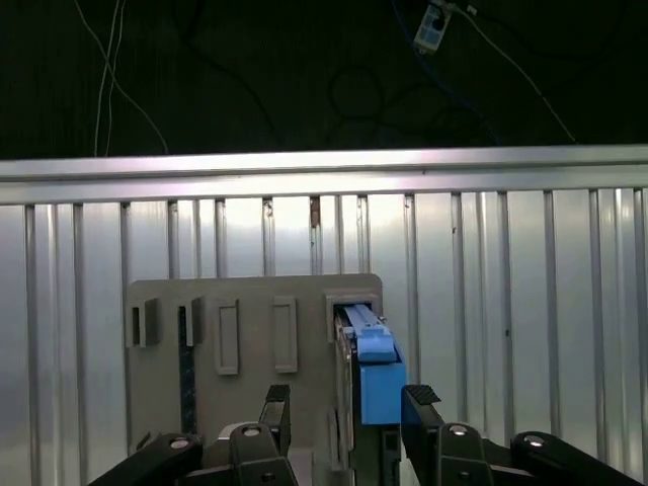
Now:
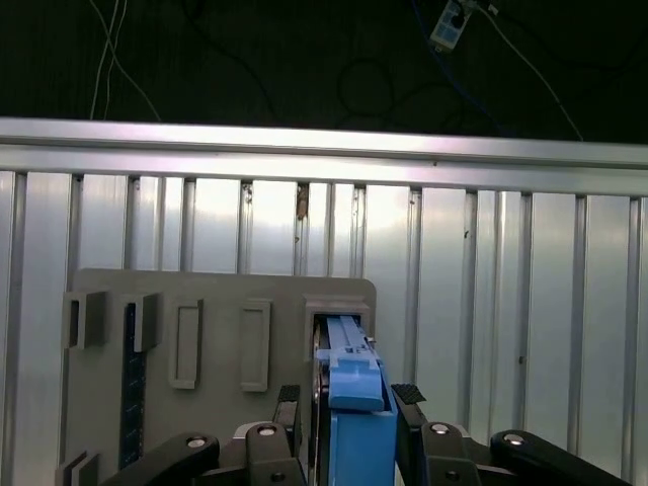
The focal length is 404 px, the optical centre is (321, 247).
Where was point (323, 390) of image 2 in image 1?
[353, 351]
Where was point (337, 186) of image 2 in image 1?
[343, 198]
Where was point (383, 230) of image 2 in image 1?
[384, 232]
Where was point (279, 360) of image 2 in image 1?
[306, 346]
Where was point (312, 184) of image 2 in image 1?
[322, 197]
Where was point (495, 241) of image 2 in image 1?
[479, 235]
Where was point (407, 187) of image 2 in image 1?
[402, 194]
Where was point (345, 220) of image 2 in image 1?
[352, 225]
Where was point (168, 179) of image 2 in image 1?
[201, 201]
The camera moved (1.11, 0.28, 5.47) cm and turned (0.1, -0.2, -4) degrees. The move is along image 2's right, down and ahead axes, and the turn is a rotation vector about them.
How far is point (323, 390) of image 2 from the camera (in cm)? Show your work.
Same point in image 1: (353, 351)
Lens distortion: small
With the camera's turn undone = (353, 351) rotated by (-0.1, 0.2, 4) degrees = (347, 354)
Parallax in y = 354 − 390 = -36 px
Pixels from centre = 354 − 247 = 107 px
Depth = (focal length × move down − pixels from centre × move ahead) ÷ parallax = (404 × 0.28 − 107 × 5.47) ÷ (-36) = (113.12 − 585.29) ÷ (-36) = -472.17 ÷ (-36) = 13.1 cm
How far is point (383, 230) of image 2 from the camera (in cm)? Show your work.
Same point in image 1: (384, 232)
Lens distortion: small
With the camera's turn undone = (384, 232) rotated by (-0.1, 0.2, 4) degrees = (386, 237)
Parallax in y = 237 − 230 = 7 px, too small to triangulate
Estimated depth ≈ 28.4 cm
